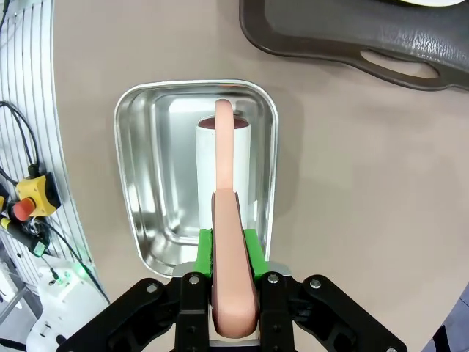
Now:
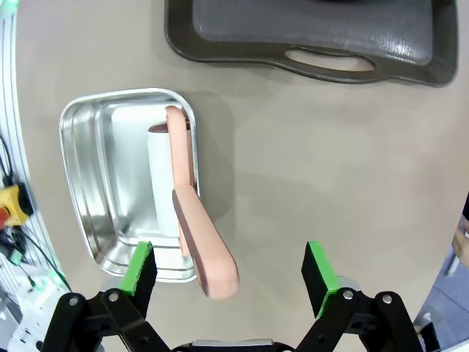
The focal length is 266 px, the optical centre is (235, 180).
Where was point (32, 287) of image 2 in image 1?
[54, 279]
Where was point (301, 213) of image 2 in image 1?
[359, 215]
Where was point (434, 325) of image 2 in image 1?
[446, 328]
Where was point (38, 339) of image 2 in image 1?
[59, 334]
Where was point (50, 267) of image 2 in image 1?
[74, 259]
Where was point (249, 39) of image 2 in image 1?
[323, 36]
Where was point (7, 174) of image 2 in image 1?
[34, 164]
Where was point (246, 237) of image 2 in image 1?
[303, 238]
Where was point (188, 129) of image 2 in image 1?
[266, 125]
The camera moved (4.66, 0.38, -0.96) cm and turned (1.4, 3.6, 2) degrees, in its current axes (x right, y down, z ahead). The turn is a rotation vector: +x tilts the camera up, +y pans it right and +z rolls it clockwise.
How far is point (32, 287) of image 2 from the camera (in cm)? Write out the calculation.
In image 1: (54, 279)
Lens distortion: too large to triangulate
Depth ≈ 51.4 cm
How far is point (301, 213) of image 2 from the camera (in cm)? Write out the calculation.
In image 1: (359, 215)
Lens distortion: too large to triangulate
Depth ≈ 28.2 cm
